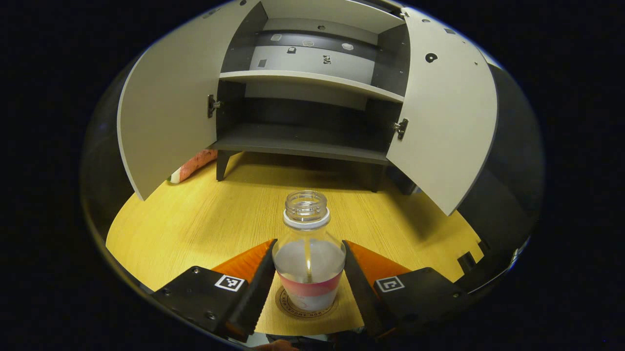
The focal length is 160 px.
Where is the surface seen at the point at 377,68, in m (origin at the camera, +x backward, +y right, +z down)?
(-0.404, 0.244, -0.469)

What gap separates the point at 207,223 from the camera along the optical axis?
24.8cm

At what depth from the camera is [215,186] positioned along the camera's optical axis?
0.347m

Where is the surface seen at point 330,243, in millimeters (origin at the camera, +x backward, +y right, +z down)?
(-110, 14, 56)

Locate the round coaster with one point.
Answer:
[293, 306]

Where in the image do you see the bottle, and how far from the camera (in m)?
(308, 253), 0.100 m

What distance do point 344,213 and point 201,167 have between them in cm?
46.1

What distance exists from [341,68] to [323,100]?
0.568 ft

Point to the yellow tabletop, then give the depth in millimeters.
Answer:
(195,229), 226 millimeters

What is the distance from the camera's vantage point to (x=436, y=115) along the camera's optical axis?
0.196m

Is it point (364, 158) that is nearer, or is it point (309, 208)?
point (309, 208)

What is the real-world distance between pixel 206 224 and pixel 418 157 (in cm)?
44.1

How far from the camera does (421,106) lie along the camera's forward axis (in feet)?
0.757

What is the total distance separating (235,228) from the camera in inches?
9.99

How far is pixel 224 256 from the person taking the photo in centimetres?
19.7

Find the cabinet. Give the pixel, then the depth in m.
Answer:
[312, 92], 0.469 m

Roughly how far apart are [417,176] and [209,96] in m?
0.443

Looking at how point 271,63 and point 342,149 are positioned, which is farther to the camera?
point 271,63

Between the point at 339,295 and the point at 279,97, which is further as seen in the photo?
the point at 279,97

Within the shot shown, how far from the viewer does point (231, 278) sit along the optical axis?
0.066 meters

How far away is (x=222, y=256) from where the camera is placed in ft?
0.644
